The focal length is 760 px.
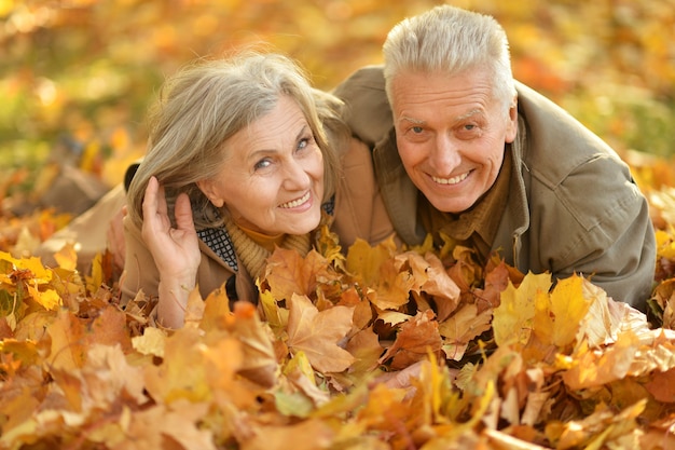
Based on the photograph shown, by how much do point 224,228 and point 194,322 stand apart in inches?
34.2

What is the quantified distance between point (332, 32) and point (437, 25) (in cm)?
477

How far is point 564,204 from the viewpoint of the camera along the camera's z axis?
104 inches

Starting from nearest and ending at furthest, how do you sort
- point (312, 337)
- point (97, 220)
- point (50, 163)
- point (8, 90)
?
point (312, 337), point (97, 220), point (50, 163), point (8, 90)

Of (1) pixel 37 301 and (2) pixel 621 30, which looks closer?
(1) pixel 37 301

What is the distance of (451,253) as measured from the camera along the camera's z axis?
2.99 m

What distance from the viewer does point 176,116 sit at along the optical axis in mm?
2752

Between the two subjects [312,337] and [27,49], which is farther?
[27,49]

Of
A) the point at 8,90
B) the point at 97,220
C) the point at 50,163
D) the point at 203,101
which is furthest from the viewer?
the point at 8,90

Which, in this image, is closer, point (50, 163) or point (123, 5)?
point (50, 163)

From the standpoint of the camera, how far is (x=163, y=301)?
2.68 metres

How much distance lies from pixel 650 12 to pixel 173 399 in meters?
6.46

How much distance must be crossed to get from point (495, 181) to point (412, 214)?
0.36 metres

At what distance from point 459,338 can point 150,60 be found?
17.7 feet

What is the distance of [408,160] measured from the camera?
273 cm

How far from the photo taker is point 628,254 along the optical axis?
2.67 meters

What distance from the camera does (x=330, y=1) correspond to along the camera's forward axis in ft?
25.3

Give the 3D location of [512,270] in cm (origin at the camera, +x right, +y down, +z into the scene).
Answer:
(61, 16, 266)

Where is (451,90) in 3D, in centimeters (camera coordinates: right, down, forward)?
(38, -45, 252)

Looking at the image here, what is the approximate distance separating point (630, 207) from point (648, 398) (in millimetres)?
783

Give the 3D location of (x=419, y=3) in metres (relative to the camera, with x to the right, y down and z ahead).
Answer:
(0.77, -2.07, 7.14)

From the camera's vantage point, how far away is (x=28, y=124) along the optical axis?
596cm

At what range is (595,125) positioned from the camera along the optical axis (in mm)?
5055
